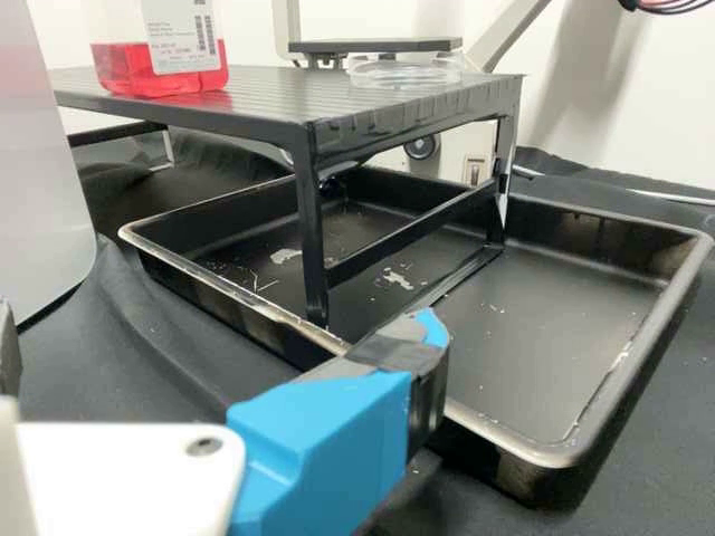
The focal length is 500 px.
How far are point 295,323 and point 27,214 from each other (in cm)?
21.3

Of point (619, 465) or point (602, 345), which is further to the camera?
point (602, 345)

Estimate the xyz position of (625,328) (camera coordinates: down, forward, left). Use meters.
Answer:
(0.038, 0.322, -0.172)

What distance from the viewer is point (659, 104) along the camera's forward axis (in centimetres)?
59.8

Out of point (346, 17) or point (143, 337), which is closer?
point (143, 337)

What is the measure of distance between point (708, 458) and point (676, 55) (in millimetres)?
516

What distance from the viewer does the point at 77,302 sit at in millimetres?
368

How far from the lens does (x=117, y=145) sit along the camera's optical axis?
2.403ft

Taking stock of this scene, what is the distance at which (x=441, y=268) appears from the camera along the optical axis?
1.337 feet

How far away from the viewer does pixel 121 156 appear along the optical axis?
723mm

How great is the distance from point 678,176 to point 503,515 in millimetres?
560

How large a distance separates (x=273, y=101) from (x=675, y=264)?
300mm

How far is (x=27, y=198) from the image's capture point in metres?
0.341

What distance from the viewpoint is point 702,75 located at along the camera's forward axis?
565 millimetres

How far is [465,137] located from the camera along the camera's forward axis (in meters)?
0.544

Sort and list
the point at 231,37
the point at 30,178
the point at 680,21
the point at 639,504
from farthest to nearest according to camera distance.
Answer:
the point at 231,37 > the point at 680,21 > the point at 30,178 > the point at 639,504

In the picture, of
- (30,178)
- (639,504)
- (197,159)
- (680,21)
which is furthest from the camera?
(197,159)

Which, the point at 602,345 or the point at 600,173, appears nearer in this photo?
the point at 602,345

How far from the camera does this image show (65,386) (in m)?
0.289

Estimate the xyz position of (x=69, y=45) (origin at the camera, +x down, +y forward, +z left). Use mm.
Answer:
(-413, 932, 523)

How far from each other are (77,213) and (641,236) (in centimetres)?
41.7

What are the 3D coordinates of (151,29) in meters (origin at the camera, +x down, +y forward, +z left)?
(-0.145, 0.305, 0.123)

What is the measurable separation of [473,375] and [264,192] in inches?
11.20
